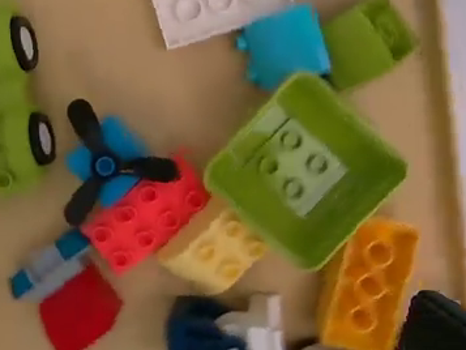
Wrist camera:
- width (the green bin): 0.066 m
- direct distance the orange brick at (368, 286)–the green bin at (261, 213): 0.068 m
